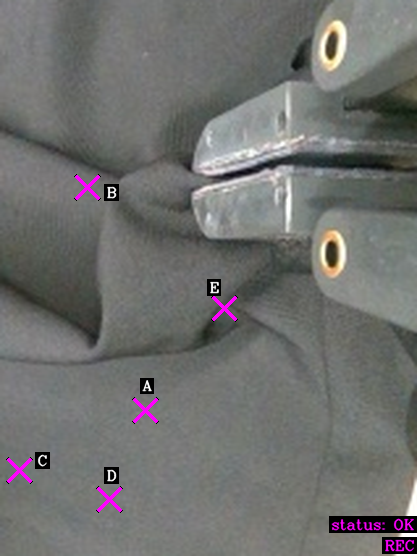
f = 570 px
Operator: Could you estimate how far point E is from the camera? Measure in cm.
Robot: 13.1 centimetres
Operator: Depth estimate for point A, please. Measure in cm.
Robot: 16.1 centimetres
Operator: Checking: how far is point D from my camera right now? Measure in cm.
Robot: 17.3 centimetres
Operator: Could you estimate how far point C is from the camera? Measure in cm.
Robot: 18.4 centimetres
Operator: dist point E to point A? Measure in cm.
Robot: 4.7 centimetres
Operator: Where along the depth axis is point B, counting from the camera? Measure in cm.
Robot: 15.2 centimetres
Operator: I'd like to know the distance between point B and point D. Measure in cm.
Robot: 9.2 centimetres
